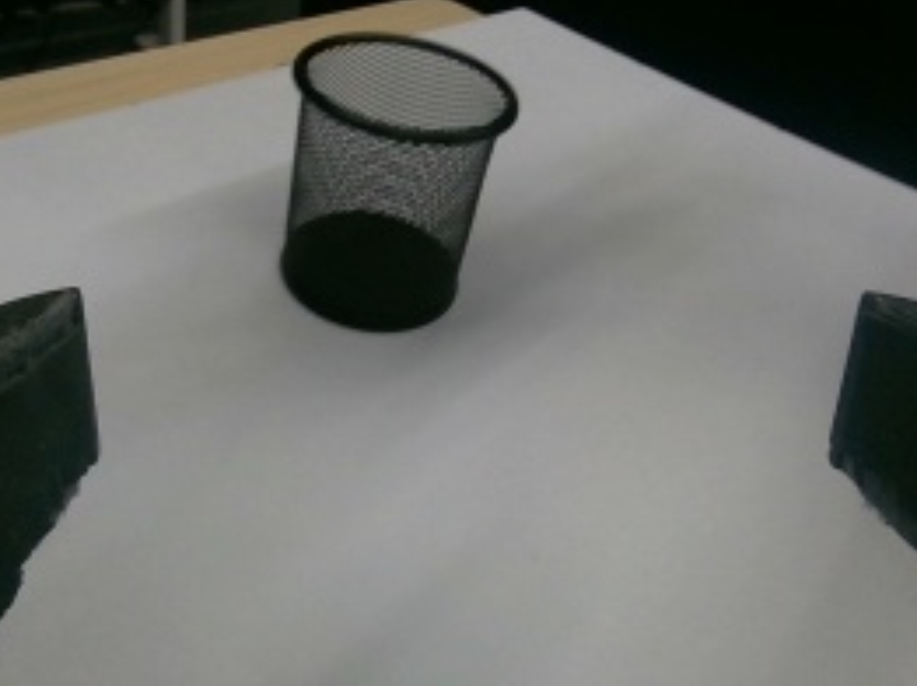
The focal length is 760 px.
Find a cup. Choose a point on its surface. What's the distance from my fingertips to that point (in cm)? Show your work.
Where the fingertips would meet: pixel (460, 316), depth: about 11.4 cm
Cup: pixel (397, 176), depth: about 28.8 cm
Ahead = object depth - fingertip depth = 28.8 - 11.4 = 17.4 cm
Right of the fingertips: about -0.9 cm
Down from the fingertips: about -4.1 cm
Total distance = sqrt(ahead^2 + right^2 + down^2) = sqrt(17.4^2 + (-0.9)^2 + (-4.1)^2) = 17.9 cm
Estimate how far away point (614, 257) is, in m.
0.411
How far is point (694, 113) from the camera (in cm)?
57.8
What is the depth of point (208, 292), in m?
0.333
